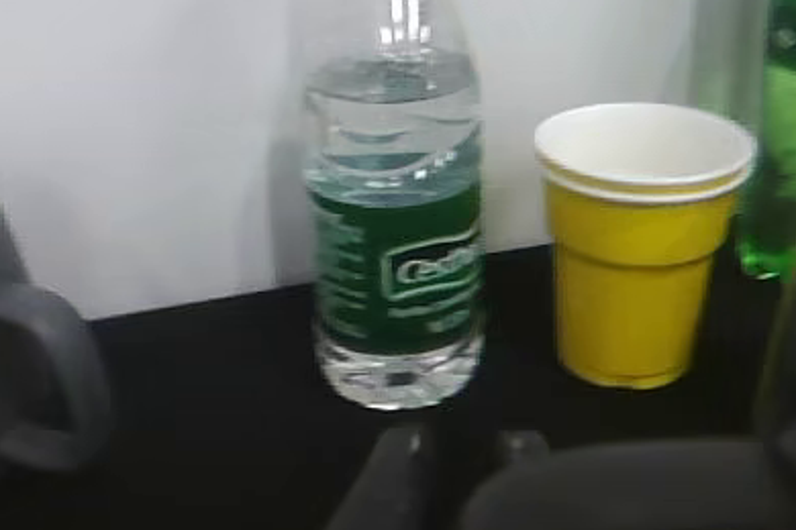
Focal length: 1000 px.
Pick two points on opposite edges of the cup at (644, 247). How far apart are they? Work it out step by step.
True span ≈ 10.3 cm
Endpoints: (644, 104), (644, 388)
Apparent span = 388 - 104 = 284 px
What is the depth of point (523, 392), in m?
0.342
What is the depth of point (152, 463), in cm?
31.1
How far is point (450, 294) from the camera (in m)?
0.321
